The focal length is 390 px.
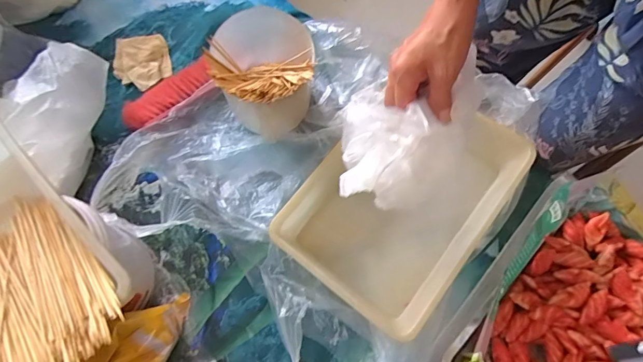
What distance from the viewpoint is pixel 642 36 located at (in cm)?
43.6

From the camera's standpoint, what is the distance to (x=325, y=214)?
28.09 inches

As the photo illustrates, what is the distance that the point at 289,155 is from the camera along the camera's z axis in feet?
2.398

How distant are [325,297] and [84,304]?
0.334m

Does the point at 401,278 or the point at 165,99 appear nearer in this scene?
the point at 401,278

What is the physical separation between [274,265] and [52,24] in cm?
74.3

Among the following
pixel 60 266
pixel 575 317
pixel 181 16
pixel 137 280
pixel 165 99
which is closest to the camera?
pixel 60 266

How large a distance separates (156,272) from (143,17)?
1.869ft

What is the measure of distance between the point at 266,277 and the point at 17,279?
1.063 feet

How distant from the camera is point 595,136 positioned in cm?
57.1

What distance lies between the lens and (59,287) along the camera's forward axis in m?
0.414

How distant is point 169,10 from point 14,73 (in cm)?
33.1

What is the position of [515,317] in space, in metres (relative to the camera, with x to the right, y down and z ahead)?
(0.292, 0.205, 0.581)

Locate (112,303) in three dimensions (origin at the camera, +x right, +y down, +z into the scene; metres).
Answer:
(-0.212, 0.124, 0.392)

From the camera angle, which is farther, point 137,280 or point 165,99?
point 165,99

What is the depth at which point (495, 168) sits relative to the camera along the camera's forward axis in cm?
74.0

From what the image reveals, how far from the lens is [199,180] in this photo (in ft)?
2.303

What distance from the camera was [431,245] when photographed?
0.694 metres

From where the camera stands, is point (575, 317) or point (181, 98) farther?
point (181, 98)

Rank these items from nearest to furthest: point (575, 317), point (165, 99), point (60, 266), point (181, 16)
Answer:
point (60, 266) < point (575, 317) < point (165, 99) < point (181, 16)

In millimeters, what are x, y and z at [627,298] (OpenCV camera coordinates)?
(433, 167, 548)

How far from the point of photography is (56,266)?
1.431 ft

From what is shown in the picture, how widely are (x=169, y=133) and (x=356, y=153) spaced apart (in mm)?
393
